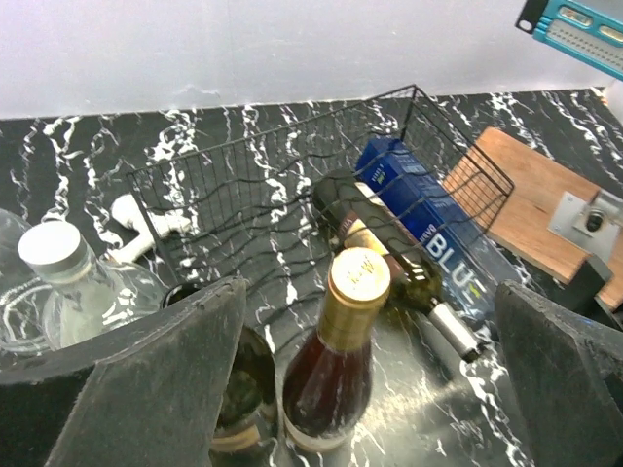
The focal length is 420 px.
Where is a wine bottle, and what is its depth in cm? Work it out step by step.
Location: (357, 218)
Edge pixels: (323, 177), (477, 356)
Size in the image = sqrt((477 - 323)^2 + (356 - 177)^2) = 236 px
True size ≈ 28.9 cm
Distance from the camera = focal length * true size / size in the image = 420 * 28.9 / 236 = 51.4 cm
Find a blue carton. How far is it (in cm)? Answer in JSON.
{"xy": [475, 267], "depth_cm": 49.7}
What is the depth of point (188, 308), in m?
0.110
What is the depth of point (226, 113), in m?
0.683
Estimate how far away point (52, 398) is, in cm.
6.2
